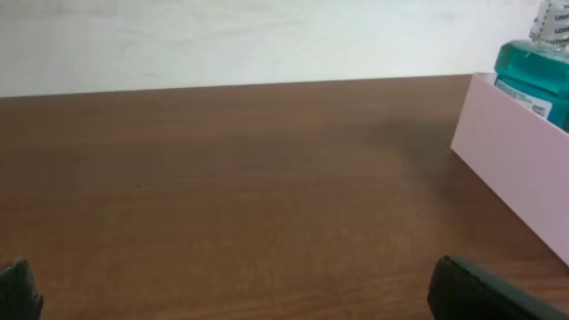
| closer to camera (the spot at pixel (477, 36) vs the spot at pixel (269, 115)) | The spot at pixel (269, 115) |
| the spot at pixel (244, 93) depth (from camera) | 59.9 centimetres |
| the spot at pixel (32, 86) depth | 55.8 centimetres |
| depth to the spot at pixel (406, 103) | 59.8 centimetres |
| the spot at pixel (513, 253) z-depth | 36.4 centimetres |
| the spot at pixel (58, 157) range from camera | 43.6 centimetres |
| line length the spot at pixel (477, 36) to the spot at pixel (269, 115) | 37.1 centimetres |
